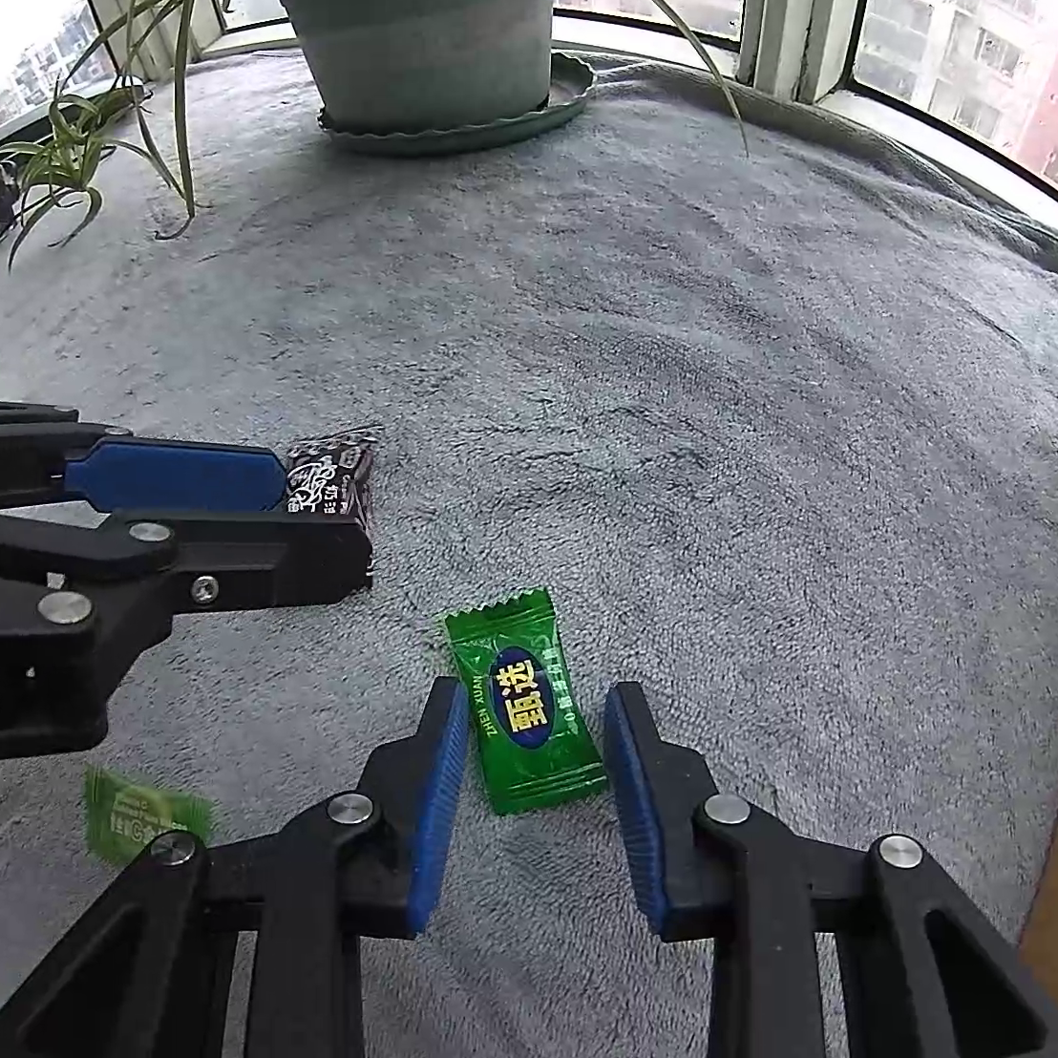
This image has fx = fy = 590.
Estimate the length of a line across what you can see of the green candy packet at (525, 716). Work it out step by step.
Physical size ≈ 4.7 cm
Endpoints: (492, 604), (552, 804)
Size in pixels = √((552 - 492)² + (804 - 604)²) = 209 px
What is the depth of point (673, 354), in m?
0.167
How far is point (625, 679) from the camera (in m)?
0.129
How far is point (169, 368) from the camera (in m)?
0.187
